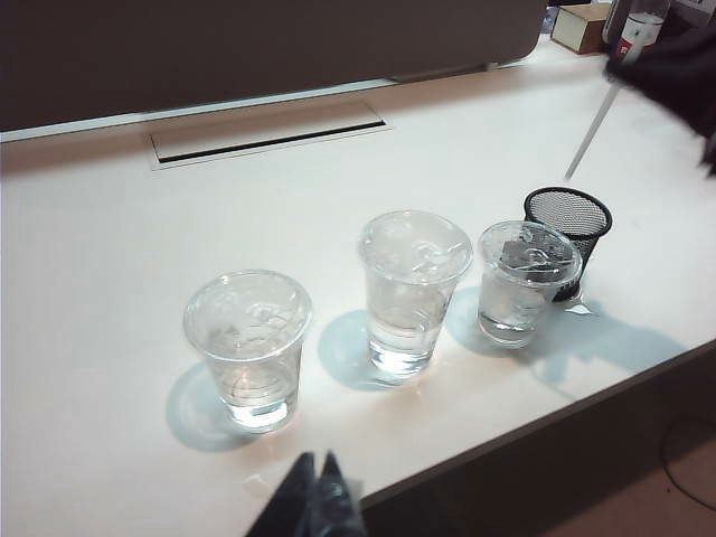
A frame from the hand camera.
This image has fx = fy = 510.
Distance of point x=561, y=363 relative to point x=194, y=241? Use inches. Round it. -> roughly 18 inches
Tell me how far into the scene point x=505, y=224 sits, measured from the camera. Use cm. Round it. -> roughly 52 centimeters
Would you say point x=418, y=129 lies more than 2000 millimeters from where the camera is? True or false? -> false
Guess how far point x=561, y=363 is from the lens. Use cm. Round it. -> roughly 52 centimeters
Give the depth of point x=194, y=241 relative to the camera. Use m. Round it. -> roughly 0.63 meters
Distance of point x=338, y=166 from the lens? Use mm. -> roughly 778 millimeters
